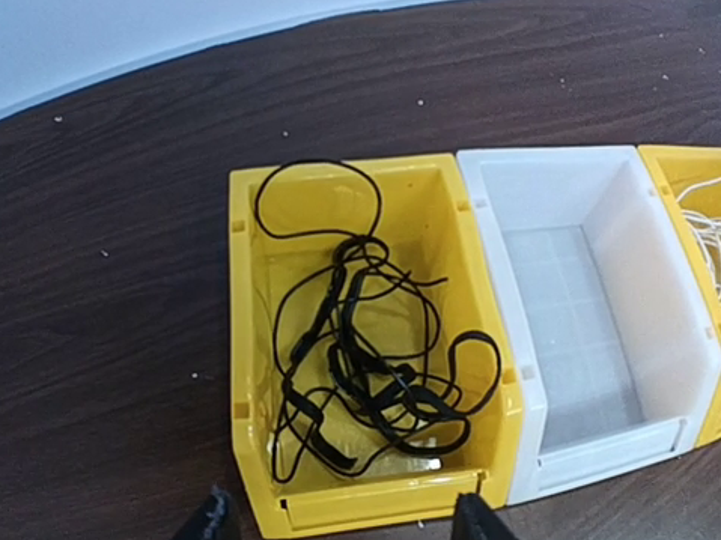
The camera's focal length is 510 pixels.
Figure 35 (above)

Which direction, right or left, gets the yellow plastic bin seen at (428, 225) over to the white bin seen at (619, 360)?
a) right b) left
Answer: a)
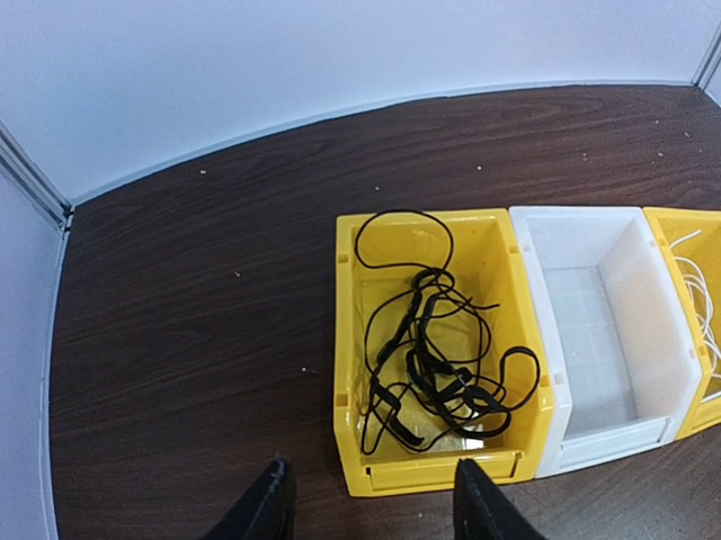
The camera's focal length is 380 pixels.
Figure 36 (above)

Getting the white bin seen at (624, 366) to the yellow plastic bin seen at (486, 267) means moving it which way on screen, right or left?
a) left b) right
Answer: a)
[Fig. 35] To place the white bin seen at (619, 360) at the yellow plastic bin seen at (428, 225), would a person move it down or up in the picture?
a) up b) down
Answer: a)
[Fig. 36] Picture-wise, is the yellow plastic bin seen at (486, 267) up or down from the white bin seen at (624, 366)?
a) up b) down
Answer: a)
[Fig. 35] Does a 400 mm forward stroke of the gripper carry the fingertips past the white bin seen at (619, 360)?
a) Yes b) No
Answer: a)
